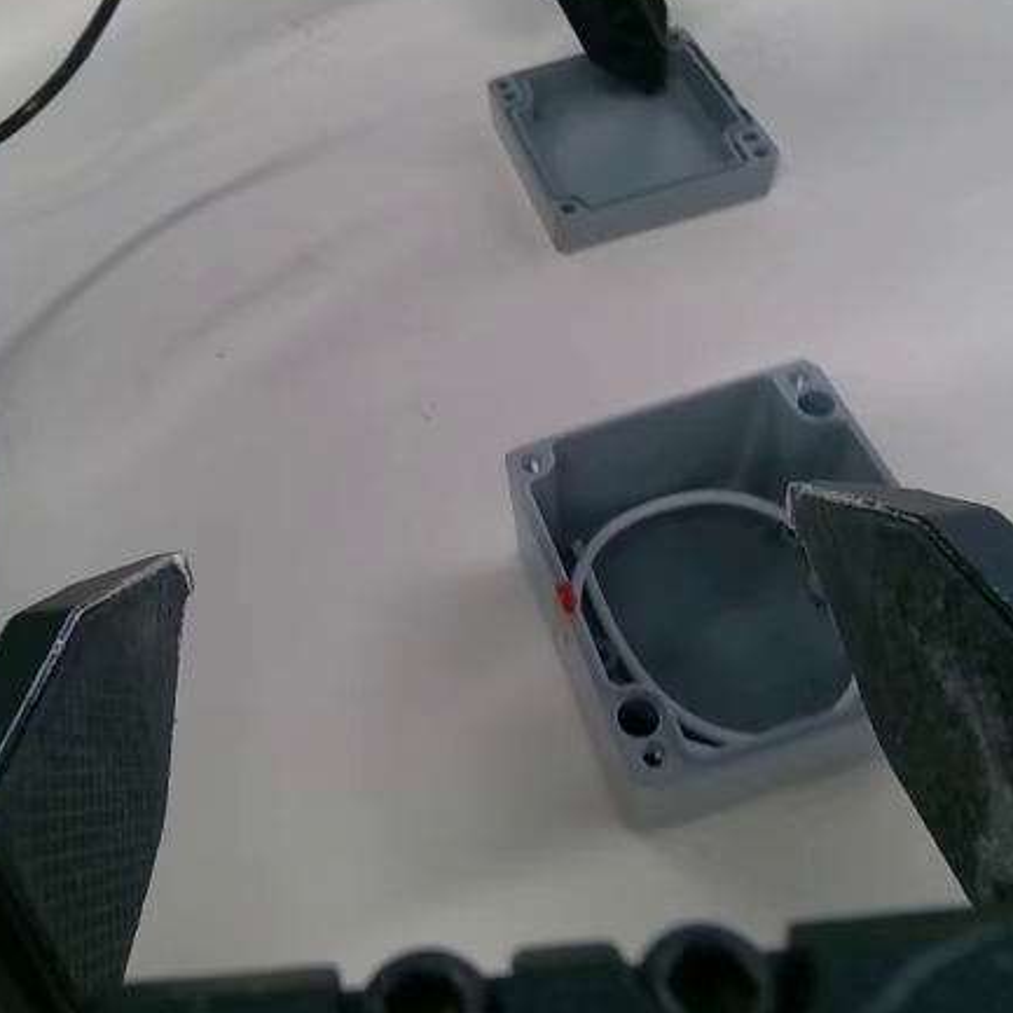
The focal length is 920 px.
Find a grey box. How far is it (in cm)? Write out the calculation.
Position in the image: (616, 162)
Endpoints: (518, 168), (739, 107)
Size in the image = sqrt((739 - 518)**2 + (168 - 107)**2) = 229 px
Real size ~ 7.8 cm
Distance from the camera = focal length * real size / size in the image = 920 * 7.8 / 229 = 31.3 cm
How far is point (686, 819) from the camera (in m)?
0.190
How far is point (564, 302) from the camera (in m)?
0.279
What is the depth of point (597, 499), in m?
0.205
